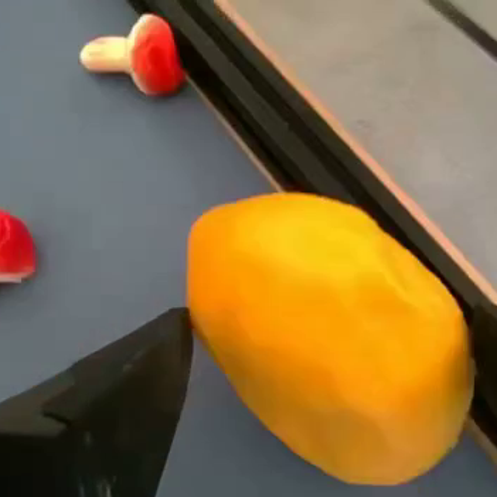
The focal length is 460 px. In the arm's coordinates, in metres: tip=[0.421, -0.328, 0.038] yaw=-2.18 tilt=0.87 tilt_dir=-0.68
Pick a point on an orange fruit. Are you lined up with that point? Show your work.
Orange fruit: pixel (323, 333)
Spot straight below the gripper: (325, 332)
Gap right in the picture ~ -0.003 m
Gap up in the picture ~ -0.007 m
Picture right, in the arm's axes = (cos(yaw), sin(yaw)) = (cos(-2.18), sin(-2.18)) = (-0.572, -0.820)
Picture up, in the arm's axes = (-sin(yaw), cos(yaw)) = (0.820, -0.572)
Move = gap right * picture right + gap up * picture up = -0.003 * (-0.572, -0.820) + (-0.007) * (0.820, -0.572) = (-0.004, 0.006) m
Goal = tip + move = (0.421, -0.328) + (-0.004, 0.006) = (0.417, -0.322) m
Distance to move = sqrt((-0.004)**2 + 0.006**2) = 0.007 m
Lined up (within 0.02 m)? 0.007 < 0.02, so yes
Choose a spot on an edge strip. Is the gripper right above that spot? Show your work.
Edge strip: pixel (296, 135)
Spot straight below the gripper: (325, 332)
Gap right in the picture ~ -0.004 m
Gap up in the picture ~ 0.075 m
Picture right, in the arm's axes = (cos(yaw), sin(yaw)) = (cos(-2.18), sin(-2.18)) = (-0.572, -0.820)
Picture up, in the arm's axes = (-sin(yaw), cos(yaw)) = (0.820, -0.572)
Move = gap right * picture right + gap up * picture up = -0.004 * (-0.572, -0.820) + 0.075 * (0.820, -0.572) = (0.064, -0.040) m
Goal = tip + move = (0.421, -0.328) + (0.064, -0.040) = (0.485, -0.368) m
Distance to move = sqrt(0.064**2 + (-0.040)**2) = 0.075 m
Lined up (within 0.02 m)? 0.075 >= 0.02, so no
